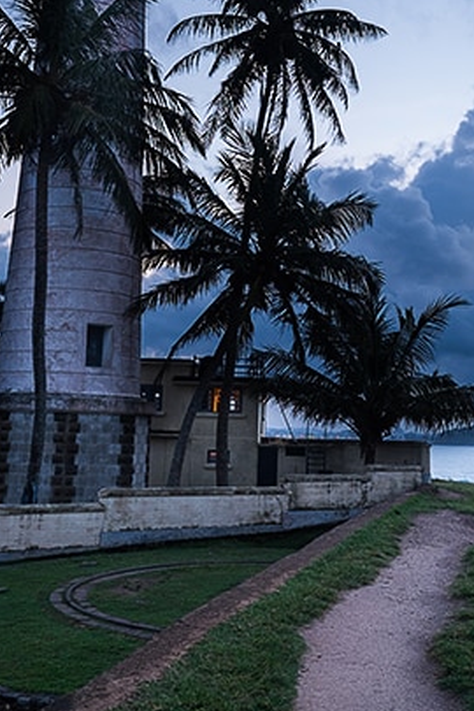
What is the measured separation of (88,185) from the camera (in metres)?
25.8

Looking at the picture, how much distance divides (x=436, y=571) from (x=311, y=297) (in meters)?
13.4

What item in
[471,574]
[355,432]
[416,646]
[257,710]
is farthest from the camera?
[355,432]

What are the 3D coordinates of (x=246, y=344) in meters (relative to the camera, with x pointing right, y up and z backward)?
(0.30, 0.35, -25.21)

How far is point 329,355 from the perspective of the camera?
2708 cm

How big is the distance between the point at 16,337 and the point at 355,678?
2026 centimetres

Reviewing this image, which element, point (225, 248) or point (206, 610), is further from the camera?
point (225, 248)

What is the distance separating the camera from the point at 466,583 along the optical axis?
37.1 feet

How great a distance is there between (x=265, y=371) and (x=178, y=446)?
5367 millimetres

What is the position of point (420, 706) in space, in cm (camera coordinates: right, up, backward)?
(143, -271, -681)

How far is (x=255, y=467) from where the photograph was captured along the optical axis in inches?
1294

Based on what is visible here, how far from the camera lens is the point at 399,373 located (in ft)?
94.0

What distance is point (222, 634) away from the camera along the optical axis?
8.41 meters

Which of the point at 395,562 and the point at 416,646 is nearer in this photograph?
the point at 416,646

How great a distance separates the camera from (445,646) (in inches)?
323

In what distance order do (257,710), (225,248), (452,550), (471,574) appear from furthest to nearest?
(225,248) → (452,550) → (471,574) → (257,710)

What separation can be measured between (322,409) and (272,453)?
5188 millimetres

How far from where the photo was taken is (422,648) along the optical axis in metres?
8.44

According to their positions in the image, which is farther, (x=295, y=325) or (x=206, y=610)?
(x=295, y=325)

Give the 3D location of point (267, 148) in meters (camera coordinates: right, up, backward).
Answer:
(0.96, 6.47, -25.97)

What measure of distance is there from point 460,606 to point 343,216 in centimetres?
1750

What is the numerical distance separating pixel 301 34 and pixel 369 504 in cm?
1464

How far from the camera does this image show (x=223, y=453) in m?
24.3
